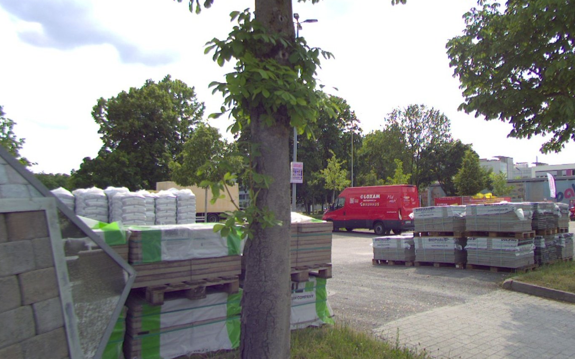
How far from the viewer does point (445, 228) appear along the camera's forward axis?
30.4 feet

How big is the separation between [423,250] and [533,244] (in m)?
2.28

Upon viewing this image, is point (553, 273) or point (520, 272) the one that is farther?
point (520, 272)

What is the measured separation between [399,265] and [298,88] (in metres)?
8.33

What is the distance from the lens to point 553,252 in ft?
30.3

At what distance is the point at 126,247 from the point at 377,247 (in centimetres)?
831

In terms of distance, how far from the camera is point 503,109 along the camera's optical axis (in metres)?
7.41

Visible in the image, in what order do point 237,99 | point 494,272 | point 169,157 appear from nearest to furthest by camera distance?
point 237,99 < point 494,272 < point 169,157

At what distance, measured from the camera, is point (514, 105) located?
7.28 m

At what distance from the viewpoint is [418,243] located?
9813mm

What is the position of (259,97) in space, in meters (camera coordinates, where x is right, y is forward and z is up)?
(-0.17, 2.55, 0.47)

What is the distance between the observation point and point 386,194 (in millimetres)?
21955

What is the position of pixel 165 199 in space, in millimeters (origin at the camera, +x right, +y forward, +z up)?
(-4866, 16792, -768)

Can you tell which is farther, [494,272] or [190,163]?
[190,163]

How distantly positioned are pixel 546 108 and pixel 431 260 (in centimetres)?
397

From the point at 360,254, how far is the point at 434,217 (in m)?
4.12

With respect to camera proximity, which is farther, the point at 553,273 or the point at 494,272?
the point at 494,272

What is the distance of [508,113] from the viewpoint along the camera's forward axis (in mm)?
7498

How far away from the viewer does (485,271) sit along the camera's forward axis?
27.7ft

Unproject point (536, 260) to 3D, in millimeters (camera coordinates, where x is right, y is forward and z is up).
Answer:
(5287, 8651, -1648)

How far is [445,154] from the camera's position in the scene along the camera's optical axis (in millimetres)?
63046

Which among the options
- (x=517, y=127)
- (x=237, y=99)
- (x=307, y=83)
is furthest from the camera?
(x=517, y=127)

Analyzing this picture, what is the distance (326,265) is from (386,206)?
1209 centimetres
